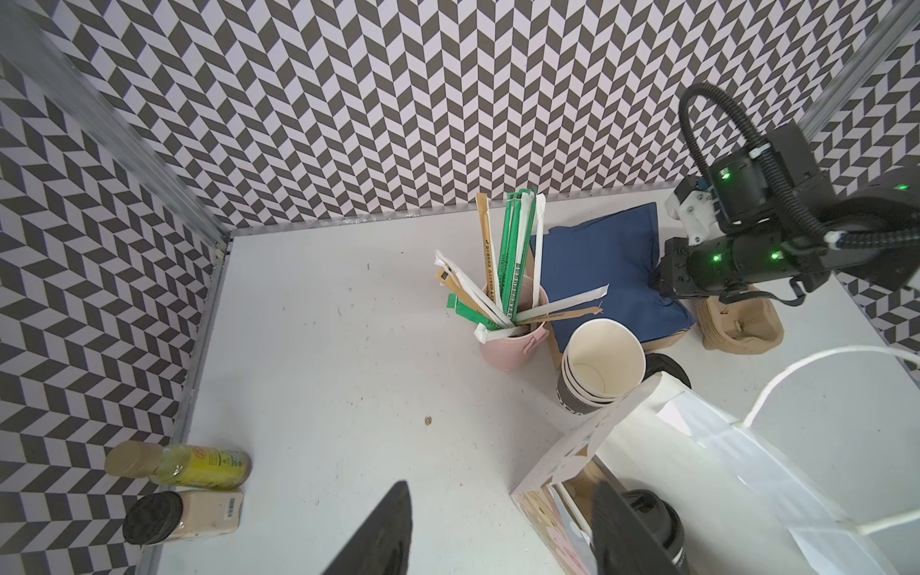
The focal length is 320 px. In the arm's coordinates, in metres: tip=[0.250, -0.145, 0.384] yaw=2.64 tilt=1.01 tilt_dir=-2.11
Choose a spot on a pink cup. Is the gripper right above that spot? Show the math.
Pink cup: at (506, 354)
Going straight down, the gripper lands at: (469, 510)
Error right in the image ~ 0.048 m
Error up in the image ~ 0.177 m
Image right, in the arm's axes = (cos(yaw), sin(yaw)) = (cos(2.64), sin(2.64)) = (-0.877, 0.481)
Image up, in the arm's axes = (-sin(yaw), cos(yaw)) = (-0.481, -0.877)
Move = error right * image right + error up * image up = 0.048 * (-0.877, 0.481) + 0.177 * (-0.481, -0.877) = (-0.127, -0.132) m
New position = tip + move = (0.250, -0.145) + (-0.127, -0.132) = (0.123, -0.277) m
Distance to move = sqrt((-0.127)**2 + (-0.132)**2) = 0.183 m
Lined up (within 0.02 m)? 0.183 >= 0.02, so no
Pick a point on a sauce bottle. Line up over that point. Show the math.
Sauce bottle: at (189, 465)
Going straight down, the gripper lands at: (469, 510)
Error right in the image ~ -0.300 m
Error up in the image ~ 0.038 m
Image right, in the arm's axes = (cos(yaw), sin(yaw)) = (cos(2.64), sin(2.64)) = (-0.877, 0.481)
Image up, in the arm's axes = (-sin(yaw), cos(yaw)) = (-0.481, -0.877)
Move = error right * image right + error up * image up = -0.300 * (-0.877, 0.481) + 0.038 * (-0.481, -0.877) = (0.245, -0.178) m
New position = tip + move = (0.250, -0.145) + (0.245, -0.178) = (0.495, -0.323) m
Distance to move = sqrt(0.245**2 + (-0.178)**2) = 0.303 m
Already lined up (within 0.02 m)? 0.303 >= 0.02, so no
